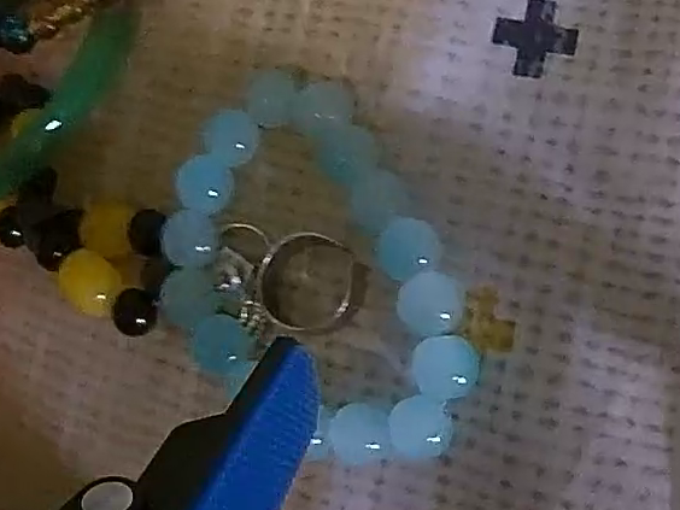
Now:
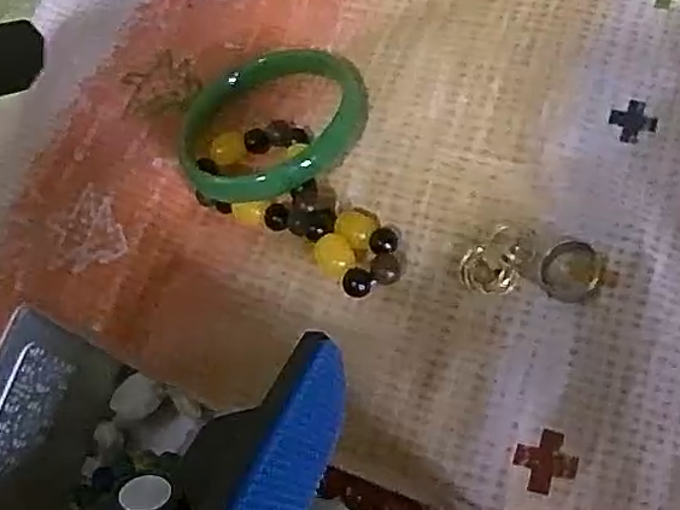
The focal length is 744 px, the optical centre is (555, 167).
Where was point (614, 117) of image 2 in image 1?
[502, 31]
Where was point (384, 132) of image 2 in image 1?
[145, 85]
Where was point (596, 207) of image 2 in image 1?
[472, 205]
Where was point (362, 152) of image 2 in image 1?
[117, 120]
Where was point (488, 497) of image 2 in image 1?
out of view
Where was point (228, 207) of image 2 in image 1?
out of view
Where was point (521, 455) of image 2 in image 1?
out of view
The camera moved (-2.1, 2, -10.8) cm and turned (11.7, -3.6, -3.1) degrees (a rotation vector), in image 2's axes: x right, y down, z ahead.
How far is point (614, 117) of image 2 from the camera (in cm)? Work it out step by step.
Same point in image 1: (502, 31)
Lens distortion: small
With the camera's turn undone = (502, 31) rotated by (-11.7, 3.6, 3.1) degrees = (553, 183)
Shift in y = 183 − 117 = 66 px
Pixels from centre = 183 − 167 = 16 px
Depth = (focal length × move down − pixels from centre × move ahead) / shift = (744 × 2 − 16 × (-10.8)) / 66 = (1488 − (-172.8)) / 66 = 1660.8 / 66 = 25.2 cm
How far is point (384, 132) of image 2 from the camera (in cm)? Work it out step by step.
Same point in image 1: (145, 85)
Lens distortion: too large to triangulate
Depth by eye ≈ 25.9 cm
